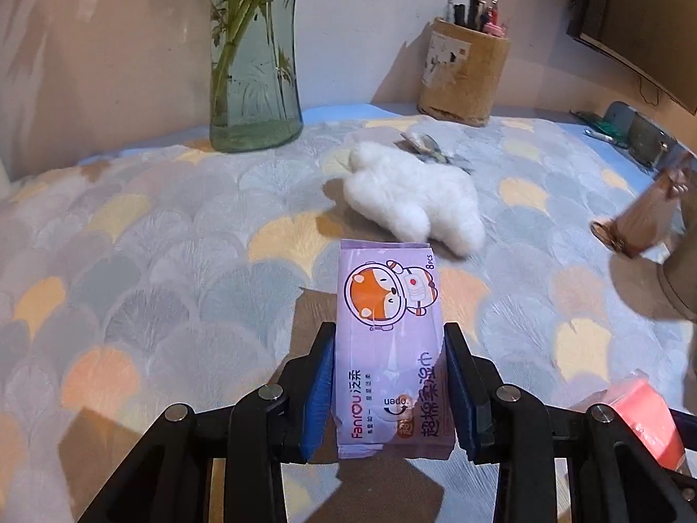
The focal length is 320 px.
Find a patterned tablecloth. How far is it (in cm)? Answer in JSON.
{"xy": [129, 234], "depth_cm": 16.5}
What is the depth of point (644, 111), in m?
0.677
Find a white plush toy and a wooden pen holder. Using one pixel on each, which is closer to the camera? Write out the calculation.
White plush toy: at (418, 202), depth ≈ 17.9 cm
Wooden pen holder: at (465, 71), depth ≈ 30.5 cm
Compare the depths: 17.9 < 30.5
Closer to the camera: white plush toy
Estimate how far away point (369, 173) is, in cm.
18.0
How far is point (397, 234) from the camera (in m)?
0.177
